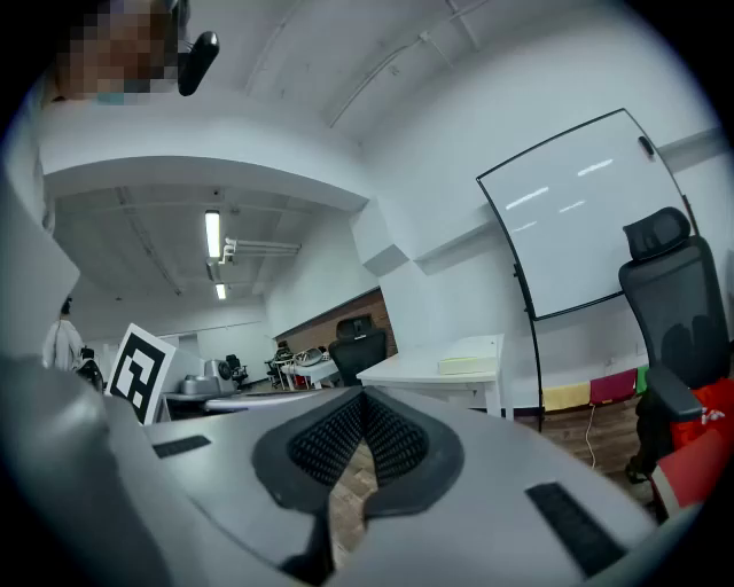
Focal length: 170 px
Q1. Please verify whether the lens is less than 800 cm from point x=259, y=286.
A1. Yes.

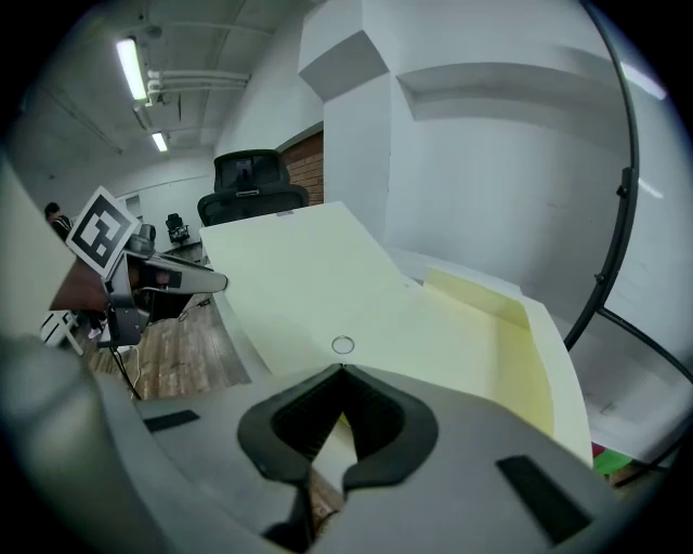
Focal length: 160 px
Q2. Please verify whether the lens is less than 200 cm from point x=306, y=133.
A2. Yes.

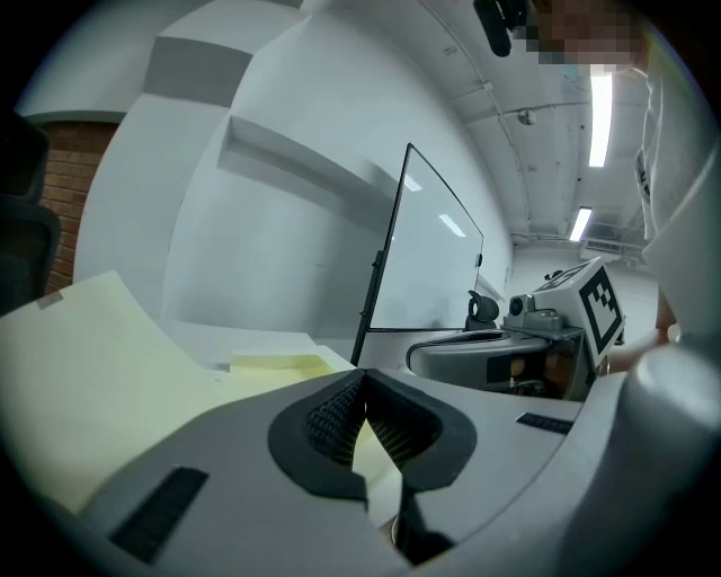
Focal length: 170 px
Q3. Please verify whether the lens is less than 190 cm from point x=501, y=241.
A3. No.

